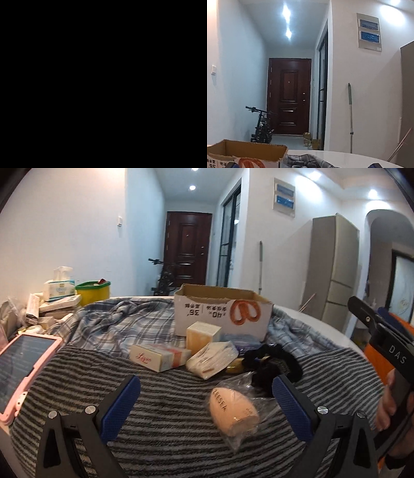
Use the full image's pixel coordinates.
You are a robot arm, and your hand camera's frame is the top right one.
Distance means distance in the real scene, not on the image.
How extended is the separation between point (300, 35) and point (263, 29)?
2.728 ft

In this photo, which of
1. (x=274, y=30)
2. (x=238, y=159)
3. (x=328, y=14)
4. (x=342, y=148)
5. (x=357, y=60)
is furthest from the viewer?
(x=274, y=30)

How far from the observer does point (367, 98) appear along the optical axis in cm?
174.7

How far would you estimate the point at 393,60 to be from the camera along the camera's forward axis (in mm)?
1846

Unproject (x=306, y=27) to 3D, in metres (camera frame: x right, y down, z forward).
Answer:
(-0.058, -1.159, 3.077)

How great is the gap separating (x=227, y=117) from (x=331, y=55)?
147.8cm

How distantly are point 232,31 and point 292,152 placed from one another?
1828mm

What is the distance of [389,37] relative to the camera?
188.4 cm

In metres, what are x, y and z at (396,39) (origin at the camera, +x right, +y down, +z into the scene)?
(1.179, -0.683, 1.895)

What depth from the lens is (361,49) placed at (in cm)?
182.2

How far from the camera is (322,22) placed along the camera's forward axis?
8.706 ft

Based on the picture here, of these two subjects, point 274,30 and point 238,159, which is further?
point 274,30

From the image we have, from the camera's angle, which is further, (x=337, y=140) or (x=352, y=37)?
(x=352, y=37)

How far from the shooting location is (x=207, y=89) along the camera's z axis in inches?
51.62

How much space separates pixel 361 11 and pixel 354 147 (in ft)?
5.737

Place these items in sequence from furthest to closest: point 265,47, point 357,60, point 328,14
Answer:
point 265,47 > point 328,14 > point 357,60

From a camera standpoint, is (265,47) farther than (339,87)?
Yes

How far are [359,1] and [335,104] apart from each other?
1.486 m

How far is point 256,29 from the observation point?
3002mm

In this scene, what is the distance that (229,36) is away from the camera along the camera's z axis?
1776mm

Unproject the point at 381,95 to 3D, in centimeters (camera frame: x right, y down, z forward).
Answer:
(84.9, 10.3, 176.9)

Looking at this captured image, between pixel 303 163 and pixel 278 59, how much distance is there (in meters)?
4.198

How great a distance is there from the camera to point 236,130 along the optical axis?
2.025m
